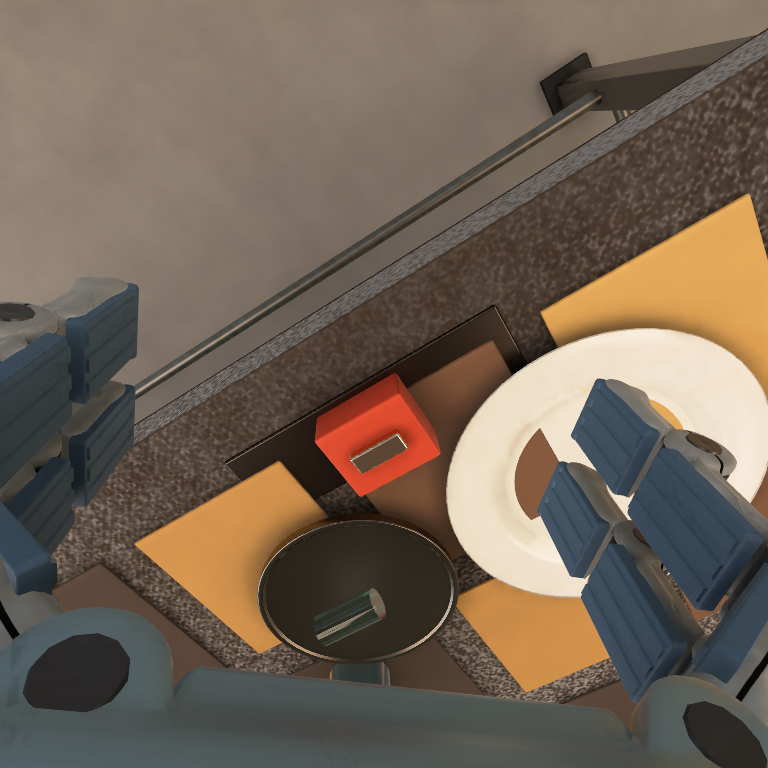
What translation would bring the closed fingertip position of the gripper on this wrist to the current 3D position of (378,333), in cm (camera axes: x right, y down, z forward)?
(0.2, -4.3, 23.1)

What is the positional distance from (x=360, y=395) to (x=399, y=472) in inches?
2.47

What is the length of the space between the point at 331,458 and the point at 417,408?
7.2cm

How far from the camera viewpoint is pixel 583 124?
1025 millimetres

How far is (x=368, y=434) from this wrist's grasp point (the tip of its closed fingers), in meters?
0.226

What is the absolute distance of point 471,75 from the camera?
977 mm

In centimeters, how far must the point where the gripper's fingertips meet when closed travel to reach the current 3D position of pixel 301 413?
26.4

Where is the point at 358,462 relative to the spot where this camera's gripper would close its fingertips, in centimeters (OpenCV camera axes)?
(-1.2, 4.7, 22.4)

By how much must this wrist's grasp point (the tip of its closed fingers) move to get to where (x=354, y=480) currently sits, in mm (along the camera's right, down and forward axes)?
(-16, 63, 241)

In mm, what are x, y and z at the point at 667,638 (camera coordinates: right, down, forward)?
(56, 50, 106)

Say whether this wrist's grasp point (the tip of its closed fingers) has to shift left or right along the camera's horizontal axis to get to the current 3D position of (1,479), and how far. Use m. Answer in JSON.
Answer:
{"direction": "left", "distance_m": 0.055}

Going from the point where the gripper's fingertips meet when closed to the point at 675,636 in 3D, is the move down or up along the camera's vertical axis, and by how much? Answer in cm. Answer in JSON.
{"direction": "down", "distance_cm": 4.3}

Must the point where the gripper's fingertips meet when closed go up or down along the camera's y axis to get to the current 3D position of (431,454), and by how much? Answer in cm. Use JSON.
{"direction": "down", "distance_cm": 4.3}

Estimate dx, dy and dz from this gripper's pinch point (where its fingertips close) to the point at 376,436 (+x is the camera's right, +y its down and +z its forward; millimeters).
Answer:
(1, 29, 225)

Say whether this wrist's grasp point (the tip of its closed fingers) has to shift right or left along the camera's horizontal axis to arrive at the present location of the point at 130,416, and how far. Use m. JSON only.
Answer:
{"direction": "left", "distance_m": 0.061}

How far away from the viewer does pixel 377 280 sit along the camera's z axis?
1.296 ft

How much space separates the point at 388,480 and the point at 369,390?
67 millimetres

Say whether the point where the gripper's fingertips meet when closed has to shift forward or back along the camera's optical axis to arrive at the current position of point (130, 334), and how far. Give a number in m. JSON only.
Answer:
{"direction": "back", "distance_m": 0.020}

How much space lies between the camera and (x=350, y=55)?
95.3cm

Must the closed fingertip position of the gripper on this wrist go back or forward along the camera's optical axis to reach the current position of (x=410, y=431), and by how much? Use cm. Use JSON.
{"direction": "forward", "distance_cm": 22.5}
